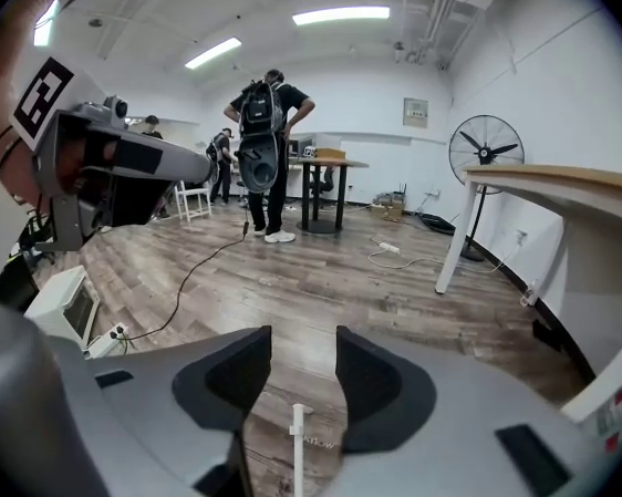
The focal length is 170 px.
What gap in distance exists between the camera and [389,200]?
2.83 meters

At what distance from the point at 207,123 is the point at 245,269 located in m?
4.78

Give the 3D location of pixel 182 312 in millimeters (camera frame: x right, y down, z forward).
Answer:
(-626, 316, 662)

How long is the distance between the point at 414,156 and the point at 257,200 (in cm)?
290.0

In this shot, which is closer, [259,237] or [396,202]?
[259,237]

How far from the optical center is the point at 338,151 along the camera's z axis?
4.336 ft

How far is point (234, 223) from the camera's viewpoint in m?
1.99

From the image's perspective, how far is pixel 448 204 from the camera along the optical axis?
2308mm

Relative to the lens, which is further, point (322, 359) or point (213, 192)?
point (213, 192)

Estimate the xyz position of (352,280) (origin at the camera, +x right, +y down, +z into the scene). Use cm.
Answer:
(25.4, 19.6, 99.6)

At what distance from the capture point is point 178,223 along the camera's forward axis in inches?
78.24

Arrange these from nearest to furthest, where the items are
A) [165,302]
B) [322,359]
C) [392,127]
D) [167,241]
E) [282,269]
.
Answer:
[322,359] < [165,302] < [282,269] < [167,241] < [392,127]

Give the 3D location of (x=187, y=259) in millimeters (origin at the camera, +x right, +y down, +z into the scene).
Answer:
(-957, 89, 1117)

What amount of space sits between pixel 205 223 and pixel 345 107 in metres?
3.10

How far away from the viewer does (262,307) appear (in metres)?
0.76

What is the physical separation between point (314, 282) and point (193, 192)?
229.3 centimetres

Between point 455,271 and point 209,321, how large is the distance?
66.78 inches

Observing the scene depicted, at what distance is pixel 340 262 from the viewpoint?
1.20 meters

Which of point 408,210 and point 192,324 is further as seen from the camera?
point 408,210

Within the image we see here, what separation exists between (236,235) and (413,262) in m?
1.65

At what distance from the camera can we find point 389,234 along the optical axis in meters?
1.85

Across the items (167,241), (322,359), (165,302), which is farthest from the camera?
(167,241)

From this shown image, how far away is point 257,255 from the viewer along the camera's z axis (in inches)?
49.06
